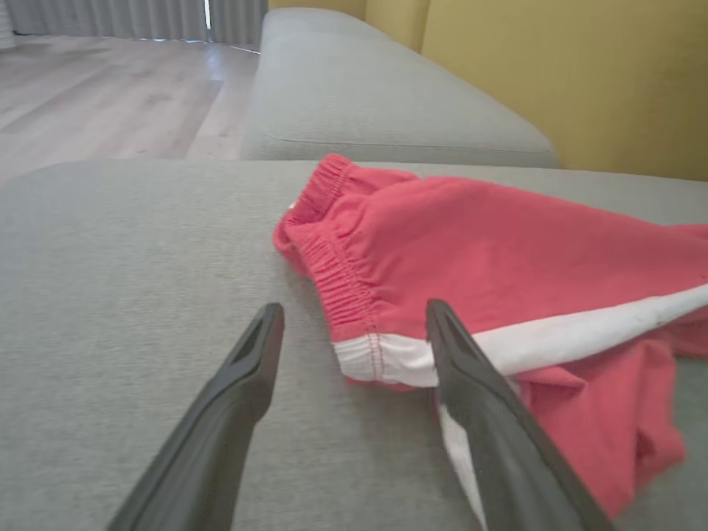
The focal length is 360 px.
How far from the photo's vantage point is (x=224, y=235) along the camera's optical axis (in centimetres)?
25.5

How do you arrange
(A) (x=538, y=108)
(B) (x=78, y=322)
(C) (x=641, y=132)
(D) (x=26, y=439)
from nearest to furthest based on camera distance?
(D) (x=26, y=439), (B) (x=78, y=322), (C) (x=641, y=132), (A) (x=538, y=108)

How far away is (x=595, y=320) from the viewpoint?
0.16 meters

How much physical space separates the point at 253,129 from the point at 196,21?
327.4 centimetres

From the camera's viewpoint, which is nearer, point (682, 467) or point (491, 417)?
point (491, 417)

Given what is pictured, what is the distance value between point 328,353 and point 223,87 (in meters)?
2.22

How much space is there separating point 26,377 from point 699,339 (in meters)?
0.36

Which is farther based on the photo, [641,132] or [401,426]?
[641,132]

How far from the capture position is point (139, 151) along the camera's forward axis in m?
1.24

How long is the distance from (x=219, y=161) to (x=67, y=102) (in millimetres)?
1770

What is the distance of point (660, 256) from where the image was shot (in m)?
0.18

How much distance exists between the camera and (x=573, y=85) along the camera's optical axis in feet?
2.20

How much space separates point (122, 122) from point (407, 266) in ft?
5.63

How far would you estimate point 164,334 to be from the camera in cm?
18.4

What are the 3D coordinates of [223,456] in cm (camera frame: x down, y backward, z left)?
(3.5, -6.3, 2.4)

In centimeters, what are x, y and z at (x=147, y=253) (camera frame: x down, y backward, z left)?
(-0.8, -23.4, 13.6)

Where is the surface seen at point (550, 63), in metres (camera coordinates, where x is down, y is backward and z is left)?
(-0.406, -0.728, -0.394)

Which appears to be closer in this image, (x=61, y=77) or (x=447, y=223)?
(x=447, y=223)

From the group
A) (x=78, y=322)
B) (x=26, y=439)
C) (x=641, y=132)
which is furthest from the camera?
(x=641, y=132)

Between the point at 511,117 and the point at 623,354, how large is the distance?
666 millimetres

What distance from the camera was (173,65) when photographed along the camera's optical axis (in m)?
2.34

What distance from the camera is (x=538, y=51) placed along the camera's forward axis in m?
0.76

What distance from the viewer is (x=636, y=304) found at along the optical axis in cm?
16.4
